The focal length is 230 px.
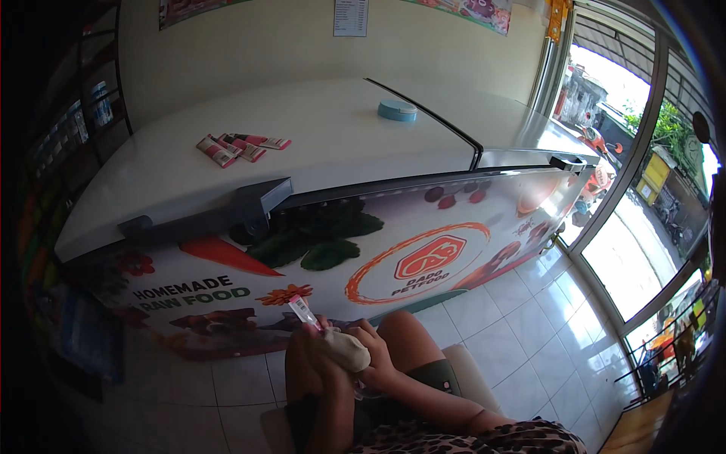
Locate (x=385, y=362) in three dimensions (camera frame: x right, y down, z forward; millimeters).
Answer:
(19, 201, 305)

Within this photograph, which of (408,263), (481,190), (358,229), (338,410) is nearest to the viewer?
(338,410)

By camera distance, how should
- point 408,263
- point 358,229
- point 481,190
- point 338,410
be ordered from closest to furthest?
point 338,410, point 358,229, point 481,190, point 408,263

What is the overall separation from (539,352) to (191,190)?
1.515 m

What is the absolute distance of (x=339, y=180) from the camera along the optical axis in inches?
14.41

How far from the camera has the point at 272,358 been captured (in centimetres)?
86.7

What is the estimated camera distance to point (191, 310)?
1.458ft

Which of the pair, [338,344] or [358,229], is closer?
[338,344]

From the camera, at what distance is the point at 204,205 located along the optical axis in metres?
0.279

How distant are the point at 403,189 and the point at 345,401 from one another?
1.235 ft

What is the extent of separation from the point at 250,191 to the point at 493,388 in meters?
1.146

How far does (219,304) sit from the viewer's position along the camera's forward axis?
467 millimetres

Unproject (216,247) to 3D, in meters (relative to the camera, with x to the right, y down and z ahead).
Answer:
(-0.287, 0.036, 0.355)

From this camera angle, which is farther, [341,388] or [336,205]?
[336,205]

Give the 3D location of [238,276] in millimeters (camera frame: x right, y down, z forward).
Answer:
(-286, 103, 428)

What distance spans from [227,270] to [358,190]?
0.314 metres

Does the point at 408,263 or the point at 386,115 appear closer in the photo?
the point at 386,115

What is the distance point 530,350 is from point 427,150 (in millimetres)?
1194

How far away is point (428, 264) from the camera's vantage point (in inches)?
26.93

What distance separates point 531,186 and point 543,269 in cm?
136.7

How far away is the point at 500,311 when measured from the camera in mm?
1089

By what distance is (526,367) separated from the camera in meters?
0.816

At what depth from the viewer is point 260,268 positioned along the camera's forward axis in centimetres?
43.5
